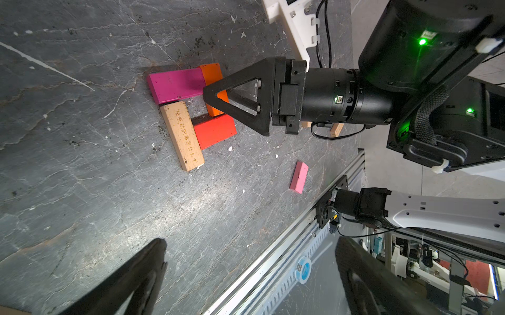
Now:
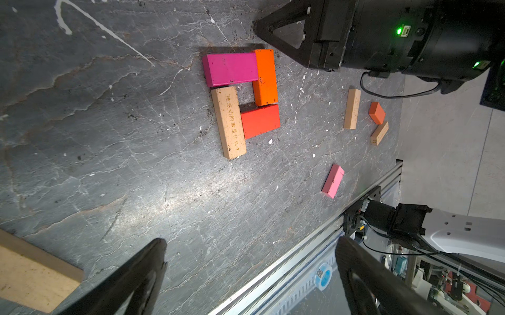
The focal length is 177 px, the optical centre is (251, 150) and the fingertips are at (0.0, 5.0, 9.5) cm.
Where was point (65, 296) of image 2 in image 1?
out of view
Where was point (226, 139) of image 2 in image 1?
[181, 152]
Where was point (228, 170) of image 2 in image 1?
[188, 182]
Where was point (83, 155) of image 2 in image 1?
[19, 189]
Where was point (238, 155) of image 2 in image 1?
[197, 166]
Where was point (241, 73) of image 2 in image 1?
[188, 88]
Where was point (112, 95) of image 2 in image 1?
[48, 124]
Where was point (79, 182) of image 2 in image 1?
[16, 218]
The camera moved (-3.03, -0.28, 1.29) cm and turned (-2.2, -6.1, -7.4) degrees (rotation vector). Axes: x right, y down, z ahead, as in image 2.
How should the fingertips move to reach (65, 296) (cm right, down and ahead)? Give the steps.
Match in image 1: out of view, so can't triangulate
Depth by eye: about 13.7 cm
Right of the camera: about -14.4 cm
Down from the camera: about 10.6 cm
From the fingertips = (right, down, depth) - fingertips = (-14.4, 10.6, 13.7) - (0.0, 5.0, 9.5) = (-14.4, 5.6, 4.2) cm
Between the fingers? no
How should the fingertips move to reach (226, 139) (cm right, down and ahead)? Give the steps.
Match in image 1: (181, 152)
Lens distortion: small
With the camera's turn undone = (181, 152) rotated by (2.2, 6.1, 7.4) degrees = (203, 138)
Shift in x = 203 - 226 = -23 px
Pixels from centre = 203 - 251 = -48 px
Depth = (focal length * move right - pixels from centre * move ahead) / shift = (177 * (-3.03) - (-48) * 1.29) / (-23) = (-536.31 - (-61.92)) / (-23) = -474.39 / (-23) = 20.6 cm
Right of the camera = (x - centre x) * depth / focal length = (226 - 251) * 20.6 / 177 = -2.9 cm
Down from the camera = (y - centre y) * depth / focal length = (139 - 150) * 20.6 / 177 = -1.3 cm
From the fingertips = (right, down, depth) - fingertips = (-2.9, -1.3, 20.6) - (0.0, 5.0, 9.5) = (-2.9, -6.3, 11.1) cm
Between the fingers? no
